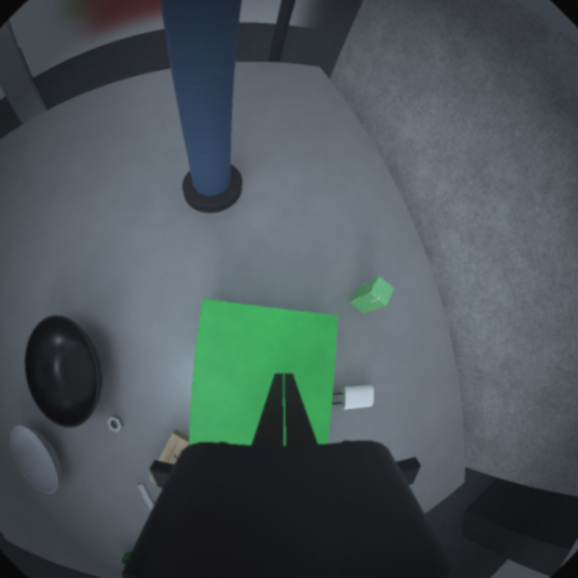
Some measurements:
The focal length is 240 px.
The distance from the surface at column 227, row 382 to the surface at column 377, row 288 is 8 inches.
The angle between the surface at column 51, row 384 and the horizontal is 45 deg.
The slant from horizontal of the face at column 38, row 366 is 59 deg.
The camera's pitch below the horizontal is 71 deg.
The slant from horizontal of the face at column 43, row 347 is 55 deg.
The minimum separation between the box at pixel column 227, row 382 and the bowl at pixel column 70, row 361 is 4 inches.
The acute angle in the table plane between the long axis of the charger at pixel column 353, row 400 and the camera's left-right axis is 2 deg.
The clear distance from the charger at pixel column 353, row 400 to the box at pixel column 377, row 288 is 4 inches.
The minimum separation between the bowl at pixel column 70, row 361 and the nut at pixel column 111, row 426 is 1 inch.
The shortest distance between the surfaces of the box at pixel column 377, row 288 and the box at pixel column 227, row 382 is 2 inches.
